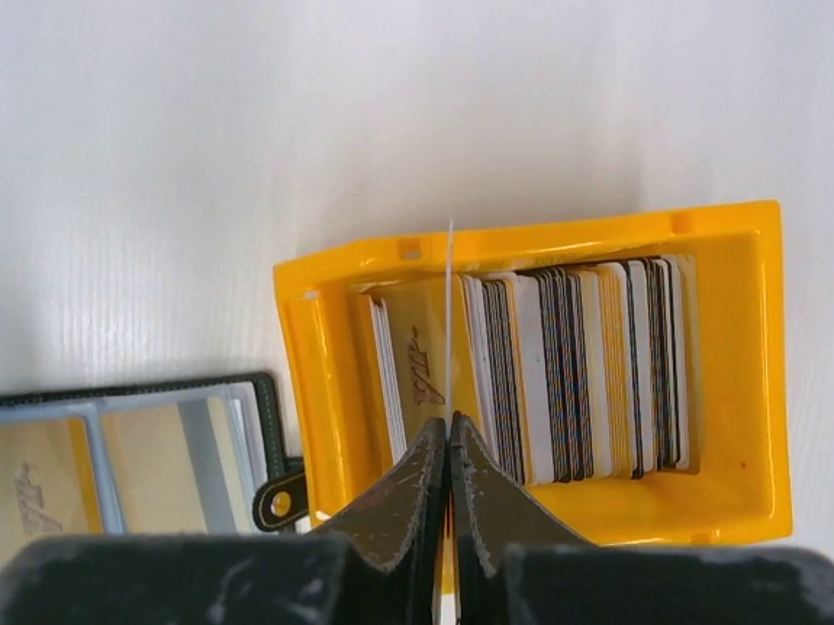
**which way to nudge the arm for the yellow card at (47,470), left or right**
For the yellow card at (47,470), it's left.

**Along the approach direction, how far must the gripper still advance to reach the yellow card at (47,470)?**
The yellow card at (47,470): 0.038 metres.

